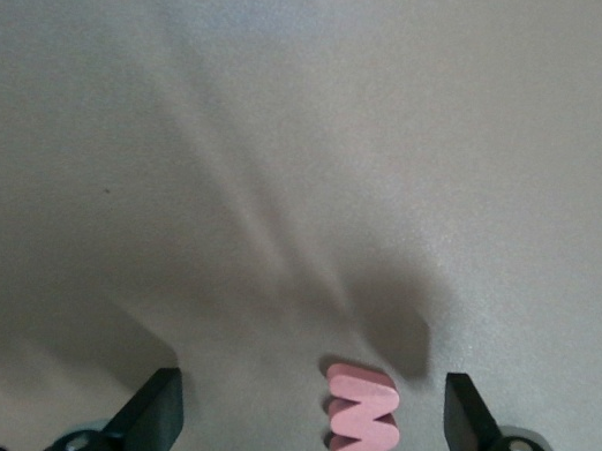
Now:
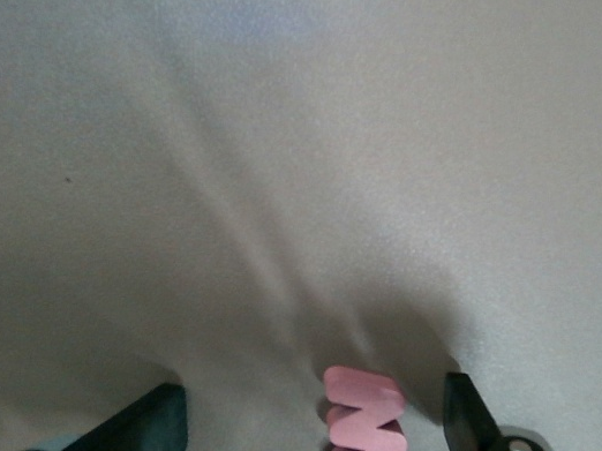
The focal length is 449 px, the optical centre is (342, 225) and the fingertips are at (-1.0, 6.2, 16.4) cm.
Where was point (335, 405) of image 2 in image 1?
[336, 398]
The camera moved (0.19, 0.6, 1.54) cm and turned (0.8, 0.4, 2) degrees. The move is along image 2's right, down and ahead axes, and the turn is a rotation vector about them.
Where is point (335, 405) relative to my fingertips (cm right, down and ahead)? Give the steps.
In image 1: (336, 398)
Lens distortion: small
Corrected for the turn = (336, 398) rotated by (-0.8, -0.4, -2) degrees = (339, 405)
Parallax in x = 339 - 335 = 4 px, too small to triangulate
Depth: about 13.9 cm
Right of the camera = (x - centre x) * depth / focal length = (335 - 342) * 13.9 / 449 = -0.2 cm
Down from the camera = (y - centre y) * depth / focal length = (405 - 225) * 13.9 / 449 = 5.6 cm
Offset = (right, down, depth) - fingertips = (-0.2, 5.6, 13.9) - (-1.0, 6.2, 16.4) = (0.8, -0.6, -2.5) cm
Would closing now pinch that exact spot? yes
